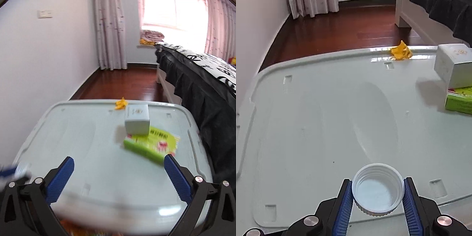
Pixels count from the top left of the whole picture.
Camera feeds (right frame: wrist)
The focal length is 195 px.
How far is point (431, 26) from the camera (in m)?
0.896
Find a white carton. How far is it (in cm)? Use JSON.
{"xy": [458, 65], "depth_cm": 28.3}
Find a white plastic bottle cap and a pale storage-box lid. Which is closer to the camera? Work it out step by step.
White plastic bottle cap: at (378, 190), depth ≈ 11.4 cm
Pale storage-box lid: at (314, 122), depth ≈ 31.0 cm
Compare the depths: 11.4 < 31.0
Closer to the camera: white plastic bottle cap
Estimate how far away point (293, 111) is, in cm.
32.4
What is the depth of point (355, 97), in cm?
34.7
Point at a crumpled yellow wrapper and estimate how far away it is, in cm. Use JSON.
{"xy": [400, 52], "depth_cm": 43.2}
